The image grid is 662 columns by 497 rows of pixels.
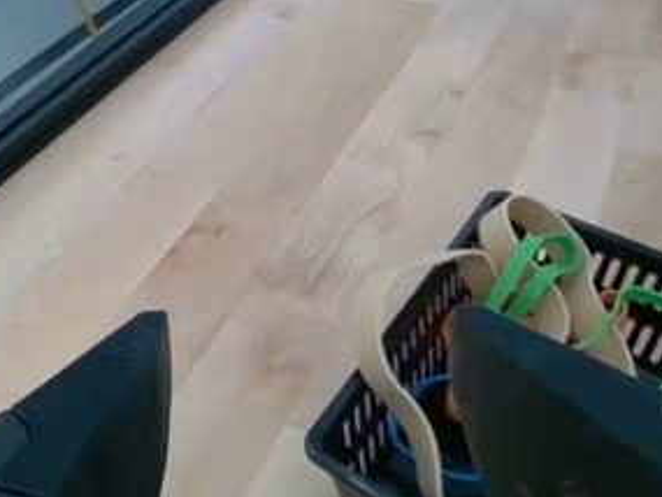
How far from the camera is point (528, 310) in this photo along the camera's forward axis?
0.28 metres

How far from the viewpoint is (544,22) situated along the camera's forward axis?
54.0 centimetres

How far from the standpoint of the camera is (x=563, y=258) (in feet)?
0.95

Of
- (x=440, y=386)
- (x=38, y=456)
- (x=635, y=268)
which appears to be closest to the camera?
(x=38, y=456)

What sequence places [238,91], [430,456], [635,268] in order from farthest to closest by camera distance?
[238,91]
[635,268]
[430,456]

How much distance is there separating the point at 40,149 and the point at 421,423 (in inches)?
10.95

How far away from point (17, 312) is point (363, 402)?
0.539 ft

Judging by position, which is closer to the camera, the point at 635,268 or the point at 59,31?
the point at 635,268

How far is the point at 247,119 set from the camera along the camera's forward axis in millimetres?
441

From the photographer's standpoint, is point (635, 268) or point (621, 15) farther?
point (621, 15)

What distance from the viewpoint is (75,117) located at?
431mm

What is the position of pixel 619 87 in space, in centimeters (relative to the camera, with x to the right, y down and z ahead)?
(17.6, -10.1, 48.3)

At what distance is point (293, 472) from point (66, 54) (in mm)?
2029

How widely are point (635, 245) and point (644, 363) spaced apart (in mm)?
51

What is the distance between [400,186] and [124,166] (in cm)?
15.0

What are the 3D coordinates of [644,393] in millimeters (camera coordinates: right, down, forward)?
(31, 14, 80)

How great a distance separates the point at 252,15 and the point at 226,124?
0.14 meters

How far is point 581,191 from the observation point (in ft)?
1.34

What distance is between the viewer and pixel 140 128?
1.405ft

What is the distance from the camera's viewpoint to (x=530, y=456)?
8.7 cm

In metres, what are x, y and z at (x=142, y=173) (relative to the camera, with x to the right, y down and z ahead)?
(-0.103, -0.041, 0.400)

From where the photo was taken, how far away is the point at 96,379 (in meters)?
0.08
